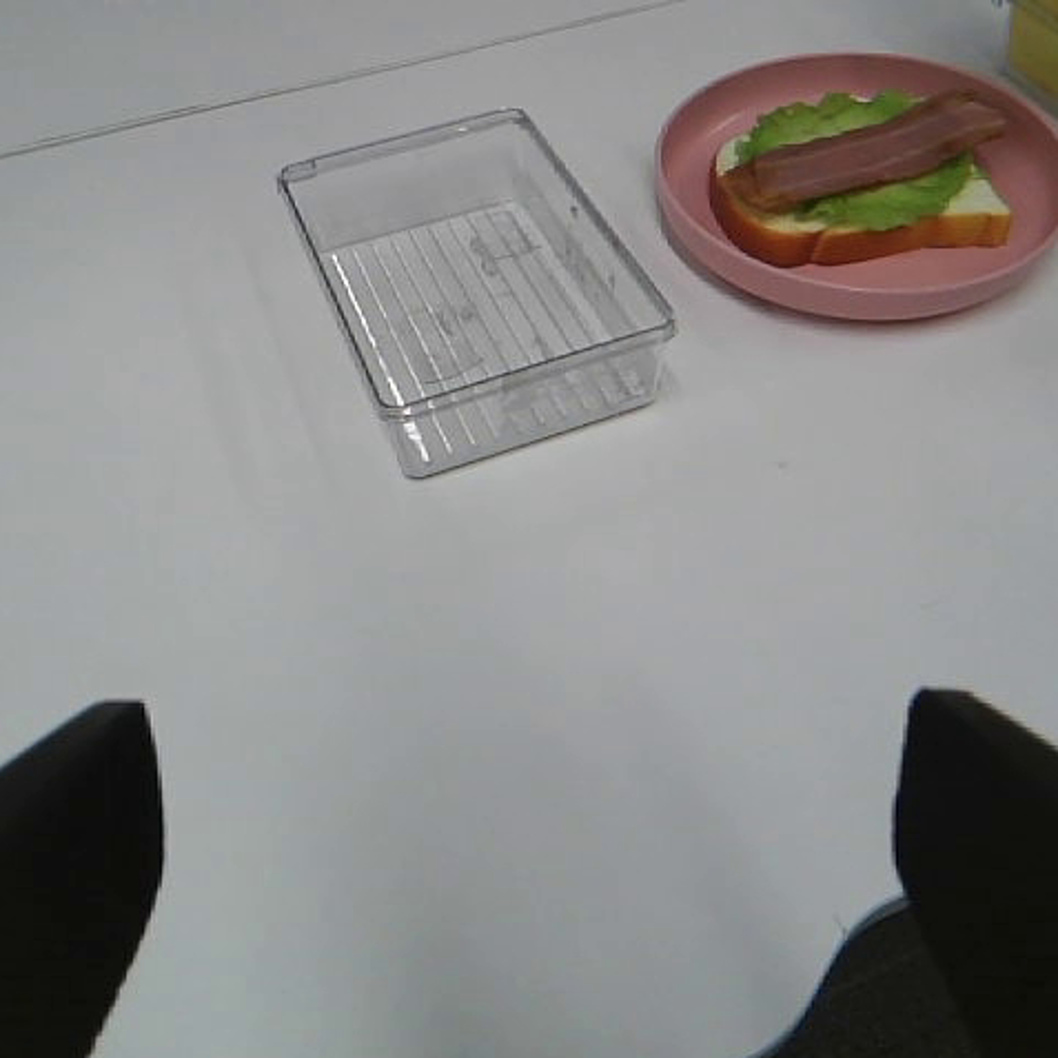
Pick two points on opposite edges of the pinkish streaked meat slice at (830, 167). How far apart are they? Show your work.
True span: about 14.4 cm
Endpoints: (739, 197), (998, 112)
Span in the image = sqrt((998 - 739)^2 + (197 - 112)^2) = 273 px
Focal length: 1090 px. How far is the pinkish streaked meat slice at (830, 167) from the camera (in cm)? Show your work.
Depth = focal length * true span / span in the image = 1090 * 14.4 / 273 = 57.5 cm
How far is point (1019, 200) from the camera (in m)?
0.563
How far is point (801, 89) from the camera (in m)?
0.630
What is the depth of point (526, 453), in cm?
48.2
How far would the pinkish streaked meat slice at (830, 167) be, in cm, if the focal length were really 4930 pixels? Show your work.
Depth = focal length * true span / span in the image = 4930 * 14.4 / 273 = 260.0 cm
